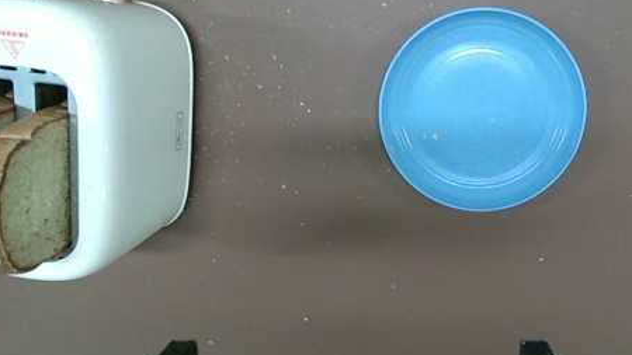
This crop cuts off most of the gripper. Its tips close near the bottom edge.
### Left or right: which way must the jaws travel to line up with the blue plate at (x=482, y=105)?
Right.

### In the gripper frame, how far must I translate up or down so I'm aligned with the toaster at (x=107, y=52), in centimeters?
11 centimeters up.

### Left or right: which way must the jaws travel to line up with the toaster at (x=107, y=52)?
Left.

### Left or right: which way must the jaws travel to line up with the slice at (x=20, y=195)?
Left.

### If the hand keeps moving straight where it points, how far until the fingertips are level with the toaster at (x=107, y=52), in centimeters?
About 25 centimeters.

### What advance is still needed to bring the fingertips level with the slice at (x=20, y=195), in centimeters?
About 20 centimeters.

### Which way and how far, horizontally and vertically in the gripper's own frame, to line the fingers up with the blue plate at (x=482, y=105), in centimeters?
10 centimeters right / 7 centimeters up.

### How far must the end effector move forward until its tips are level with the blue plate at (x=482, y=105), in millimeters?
About 383 millimeters.

